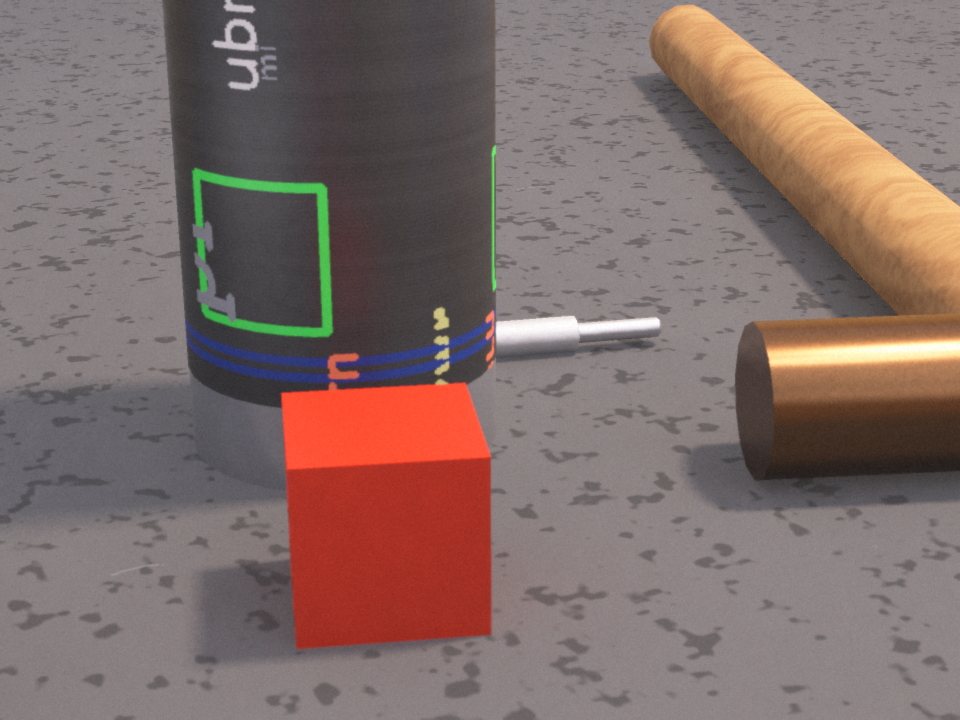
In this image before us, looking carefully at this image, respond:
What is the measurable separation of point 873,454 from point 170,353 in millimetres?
145

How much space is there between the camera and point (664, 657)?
23.9 cm

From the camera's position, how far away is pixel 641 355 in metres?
0.349

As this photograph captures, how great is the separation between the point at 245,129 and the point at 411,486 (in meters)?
0.069

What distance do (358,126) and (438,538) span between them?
68mm

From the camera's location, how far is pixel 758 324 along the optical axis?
28.7 cm

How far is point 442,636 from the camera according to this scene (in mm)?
244

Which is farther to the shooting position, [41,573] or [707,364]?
[707,364]

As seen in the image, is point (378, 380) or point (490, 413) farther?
point (490, 413)

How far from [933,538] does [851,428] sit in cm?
2.2

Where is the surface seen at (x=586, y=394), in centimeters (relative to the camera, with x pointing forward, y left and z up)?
(32.9, -2.0, -0.7)

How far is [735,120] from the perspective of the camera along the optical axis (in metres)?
0.477

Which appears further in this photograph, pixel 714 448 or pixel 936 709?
pixel 714 448

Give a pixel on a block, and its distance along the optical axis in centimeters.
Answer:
[387,515], 23.6 centimeters

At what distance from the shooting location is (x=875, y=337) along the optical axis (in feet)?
0.930

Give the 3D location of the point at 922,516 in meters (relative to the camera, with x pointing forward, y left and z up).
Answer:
(0.279, -0.071, -0.025)

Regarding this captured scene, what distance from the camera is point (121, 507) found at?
0.284 metres

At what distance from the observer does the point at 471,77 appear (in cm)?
27.7
